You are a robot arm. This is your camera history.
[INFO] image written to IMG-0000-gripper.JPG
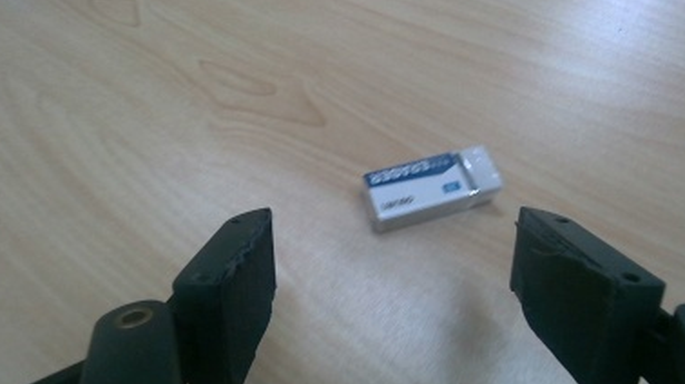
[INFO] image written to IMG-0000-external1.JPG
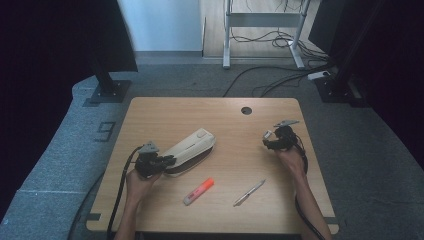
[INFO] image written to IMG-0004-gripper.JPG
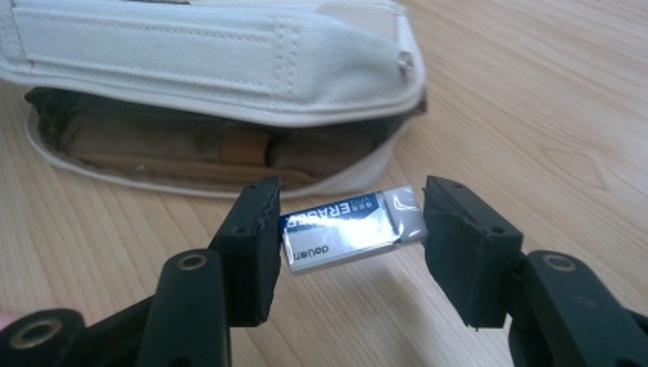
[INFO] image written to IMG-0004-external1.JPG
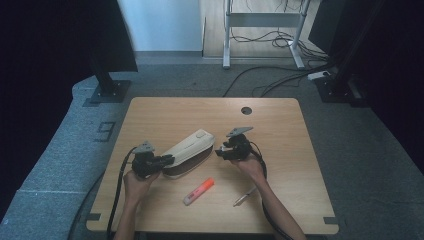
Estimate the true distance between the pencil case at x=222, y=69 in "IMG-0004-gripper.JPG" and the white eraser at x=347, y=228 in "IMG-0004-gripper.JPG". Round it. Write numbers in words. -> three inches
